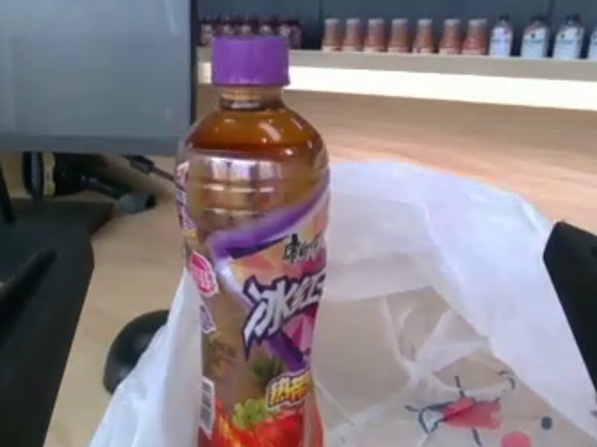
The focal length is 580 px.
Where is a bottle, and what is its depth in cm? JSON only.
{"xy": [253, 178], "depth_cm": 22.1}
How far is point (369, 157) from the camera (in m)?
0.58
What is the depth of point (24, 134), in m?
0.54
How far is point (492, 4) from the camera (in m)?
1.72
